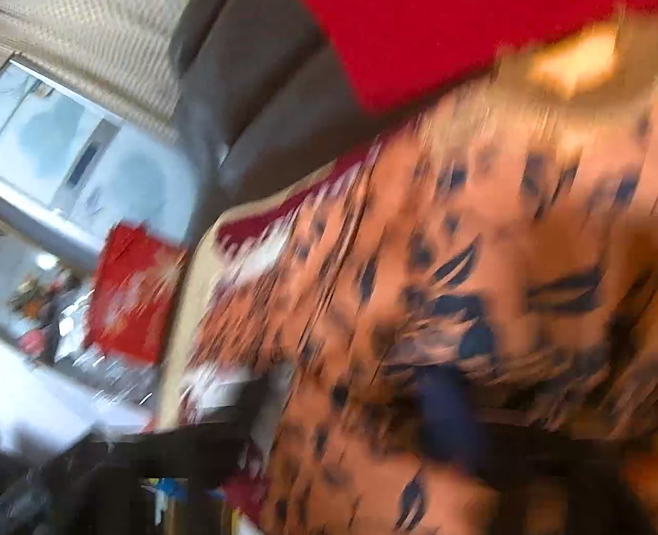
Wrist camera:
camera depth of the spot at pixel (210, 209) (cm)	70.1
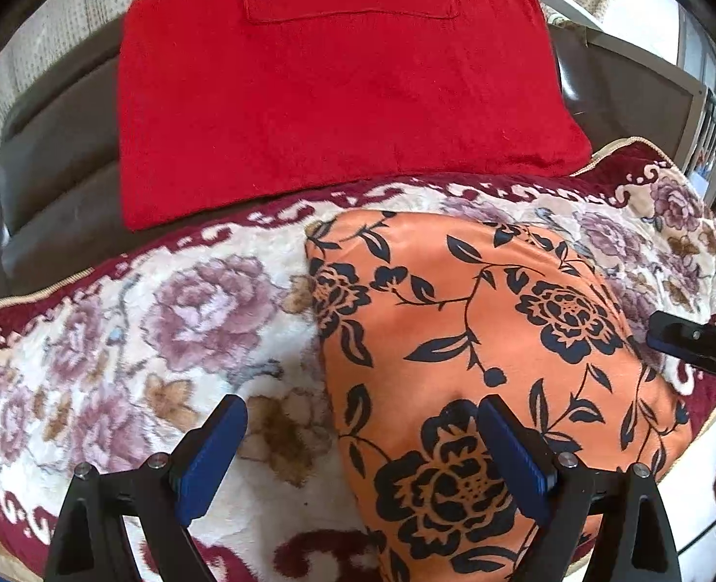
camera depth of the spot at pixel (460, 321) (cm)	15.9
